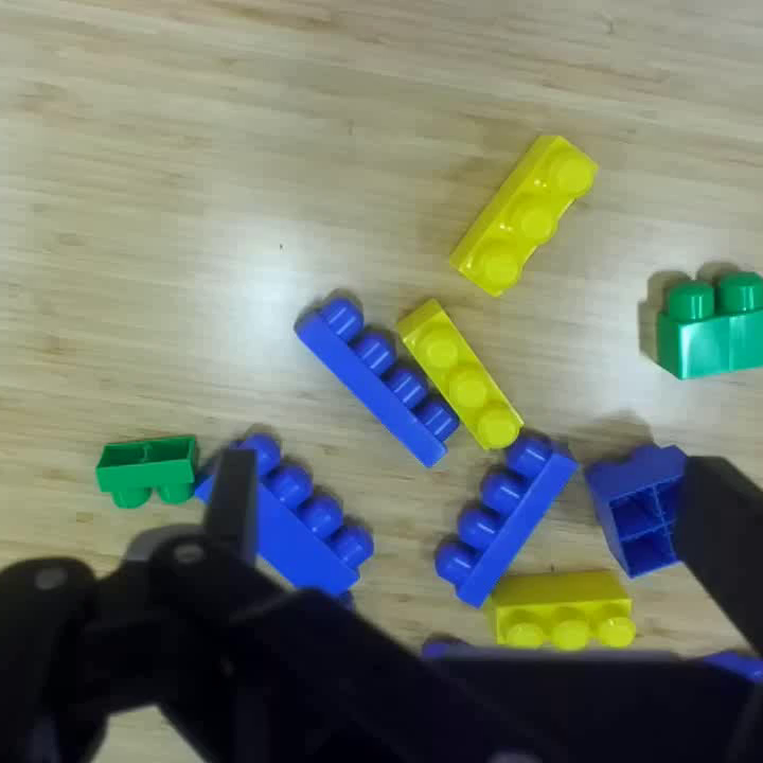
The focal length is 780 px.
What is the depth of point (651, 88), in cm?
47.2
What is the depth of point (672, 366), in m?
0.511
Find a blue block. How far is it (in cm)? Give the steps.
Pixel: (630, 511)
Edge pixels: (629, 454), (668, 566)
Apparent size = sqrt((668 - 629)^2 + (566 - 454)^2) = 119 px
Physical size: about 7.8 cm
Distance = focal length * physical size / apparent size = 780 * 7.8 / 119 = 51.1 cm
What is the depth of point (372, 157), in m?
0.481
